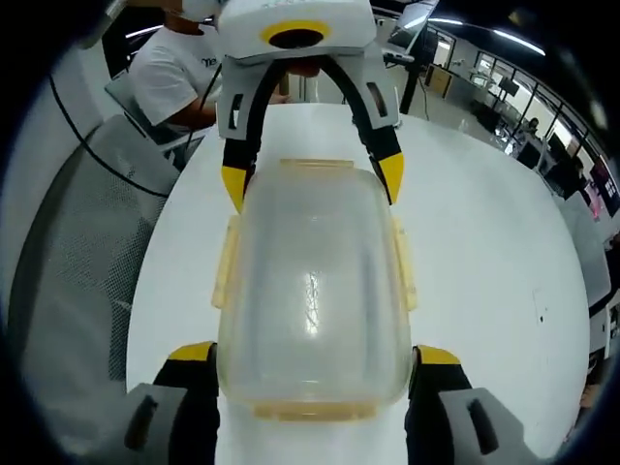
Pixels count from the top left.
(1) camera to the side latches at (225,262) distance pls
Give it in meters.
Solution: 0.114 meters
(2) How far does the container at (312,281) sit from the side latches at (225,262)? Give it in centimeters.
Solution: 5.4 centimeters
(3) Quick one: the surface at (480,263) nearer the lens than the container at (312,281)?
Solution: no
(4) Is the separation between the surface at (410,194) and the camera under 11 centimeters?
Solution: no
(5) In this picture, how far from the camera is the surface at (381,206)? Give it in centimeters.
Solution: 12.9 centimeters
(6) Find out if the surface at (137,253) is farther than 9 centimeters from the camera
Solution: yes
